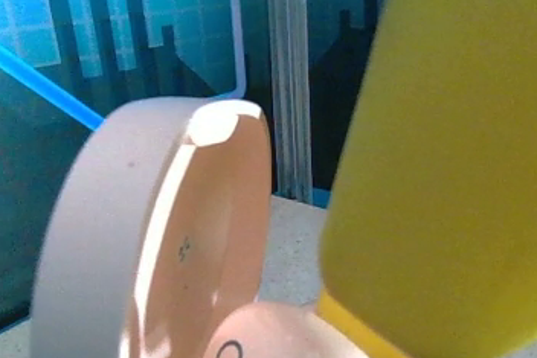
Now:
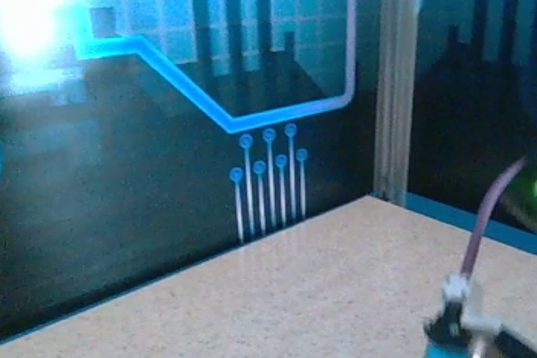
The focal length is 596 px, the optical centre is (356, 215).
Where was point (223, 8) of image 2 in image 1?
[86, 2]
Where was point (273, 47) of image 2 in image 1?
[151, 43]
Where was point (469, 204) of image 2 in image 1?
hidden
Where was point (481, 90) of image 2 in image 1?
hidden
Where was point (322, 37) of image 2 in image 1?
[205, 29]
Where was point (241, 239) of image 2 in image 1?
hidden
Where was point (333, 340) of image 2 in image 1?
out of view
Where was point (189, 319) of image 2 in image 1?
hidden
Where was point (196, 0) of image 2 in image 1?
out of view
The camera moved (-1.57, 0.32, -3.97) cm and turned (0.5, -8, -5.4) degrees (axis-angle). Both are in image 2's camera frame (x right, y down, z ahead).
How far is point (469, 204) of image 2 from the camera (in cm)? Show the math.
In image 1: hidden, so can't triangulate
Depth ≈ 87.9 cm
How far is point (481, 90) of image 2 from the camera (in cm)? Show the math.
In image 1: hidden, so can't triangulate
Depth ≈ 80.9 cm
